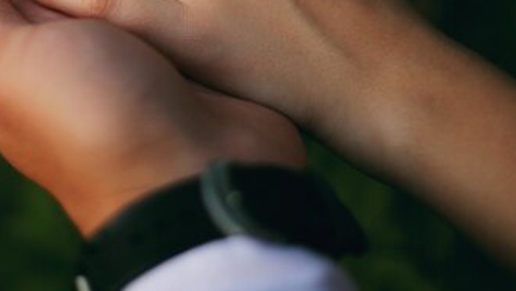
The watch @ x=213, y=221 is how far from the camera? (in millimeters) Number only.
406
